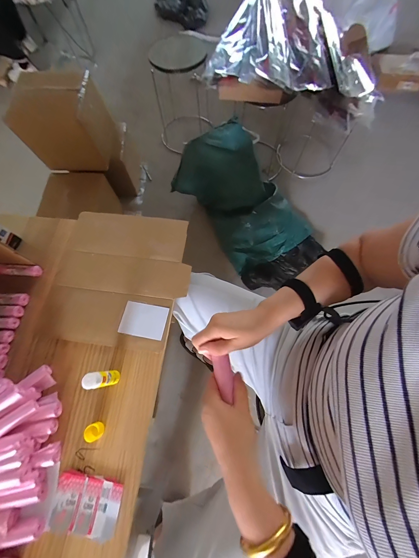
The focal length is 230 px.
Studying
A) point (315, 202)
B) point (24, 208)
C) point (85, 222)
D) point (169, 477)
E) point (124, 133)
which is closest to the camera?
point (85, 222)

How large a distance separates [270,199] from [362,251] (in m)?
0.802

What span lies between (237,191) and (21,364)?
1062mm

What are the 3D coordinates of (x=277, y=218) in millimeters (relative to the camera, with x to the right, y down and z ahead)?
(334, -298, 1107)

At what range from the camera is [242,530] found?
24.7 centimetres

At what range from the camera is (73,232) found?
652 millimetres

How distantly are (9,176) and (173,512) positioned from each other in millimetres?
2476

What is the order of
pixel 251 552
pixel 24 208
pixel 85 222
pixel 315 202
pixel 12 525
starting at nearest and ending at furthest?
1. pixel 251 552
2. pixel 12 525
3. pixel 85 222
4. pixel 315 202
5. pixel 24 208

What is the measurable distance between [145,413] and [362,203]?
1.772m

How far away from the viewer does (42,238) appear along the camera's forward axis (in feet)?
2.157

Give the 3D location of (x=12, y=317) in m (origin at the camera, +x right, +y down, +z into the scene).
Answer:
(-0.480, 0.095, 0.551)

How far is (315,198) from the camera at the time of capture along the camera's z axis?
4.809 ft

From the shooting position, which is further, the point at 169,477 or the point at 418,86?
the point at 418,86

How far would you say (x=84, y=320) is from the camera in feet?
1.848

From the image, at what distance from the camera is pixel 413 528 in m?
0.150

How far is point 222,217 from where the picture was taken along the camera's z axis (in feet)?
3.917

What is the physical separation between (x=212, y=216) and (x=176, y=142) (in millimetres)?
715

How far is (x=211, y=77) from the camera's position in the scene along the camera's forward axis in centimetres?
86.4

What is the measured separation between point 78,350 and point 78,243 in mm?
294

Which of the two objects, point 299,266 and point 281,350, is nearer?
point 281,350

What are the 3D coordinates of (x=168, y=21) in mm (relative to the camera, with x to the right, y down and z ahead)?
(-352, -2215, 1942)

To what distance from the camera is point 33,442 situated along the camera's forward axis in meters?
0.458
